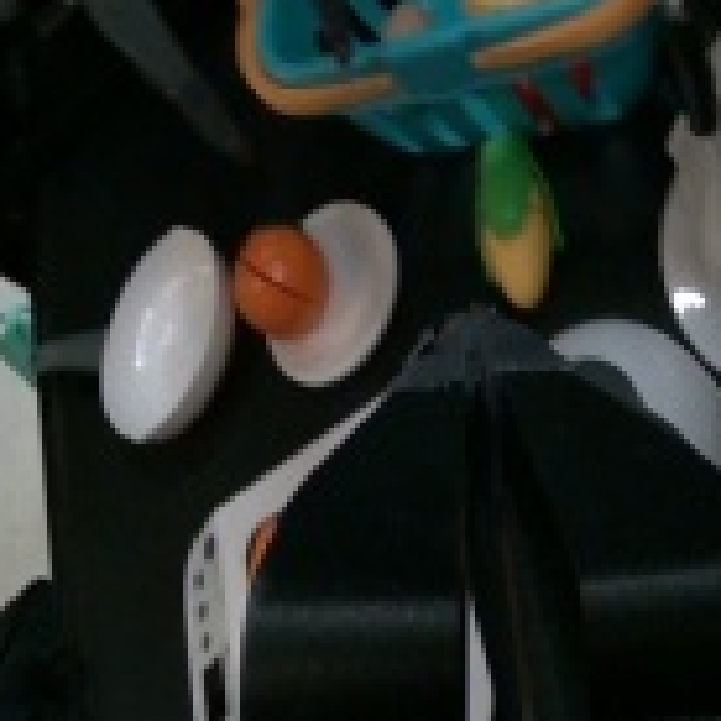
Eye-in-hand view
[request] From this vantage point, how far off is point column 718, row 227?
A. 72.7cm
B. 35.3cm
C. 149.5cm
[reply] B
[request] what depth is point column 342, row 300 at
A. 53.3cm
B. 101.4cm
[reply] A
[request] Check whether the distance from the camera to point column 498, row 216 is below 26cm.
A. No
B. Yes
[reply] A
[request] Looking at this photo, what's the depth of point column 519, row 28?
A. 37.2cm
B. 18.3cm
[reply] A
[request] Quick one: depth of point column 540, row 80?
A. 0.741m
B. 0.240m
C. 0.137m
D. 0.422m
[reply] D
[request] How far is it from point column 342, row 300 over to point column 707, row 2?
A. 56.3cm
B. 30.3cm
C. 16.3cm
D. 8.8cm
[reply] B
